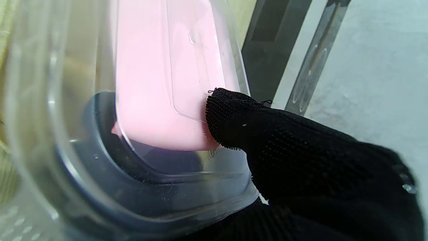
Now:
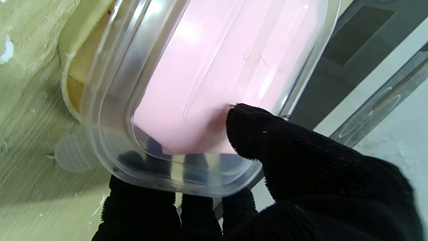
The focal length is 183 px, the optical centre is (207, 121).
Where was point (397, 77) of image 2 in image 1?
[318, 34]
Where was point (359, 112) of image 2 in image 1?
[301, 75]
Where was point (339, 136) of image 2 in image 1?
[293, 101]
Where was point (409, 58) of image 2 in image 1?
[320, 15]
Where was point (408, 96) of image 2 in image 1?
[332, 47]
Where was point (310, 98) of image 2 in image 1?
[258, 79]
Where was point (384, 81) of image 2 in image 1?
[309, 41]
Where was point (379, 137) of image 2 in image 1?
[324, 90]
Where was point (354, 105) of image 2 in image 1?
[295, 70]
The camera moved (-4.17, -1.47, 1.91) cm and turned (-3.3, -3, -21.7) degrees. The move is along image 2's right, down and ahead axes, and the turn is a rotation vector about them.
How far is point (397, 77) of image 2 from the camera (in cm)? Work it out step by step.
In image 1: (318, 34)
Lens distortion: too large to triangulate
Depth by eye ≈ 28.3 cm
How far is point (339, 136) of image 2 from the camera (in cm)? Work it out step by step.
In image 1: (293, 101)
Lens distortion: small
With the camera's turn undone = (293, 101) rotated by (3.3, 3, 21.7) degrees = (308, 126)
Disparity in x = 308 - 339 = -31 px
Pixels from centre = 308 - 207 = 101 px
Depth = (focal length * move right - pixels from centre * move ahead) / disparity = (183 * (-4.17) - 101 * 1.91) / (-31) = (-763.11 - 192.91) / (-31) = -956.02 / (-31) = 30.8 cm
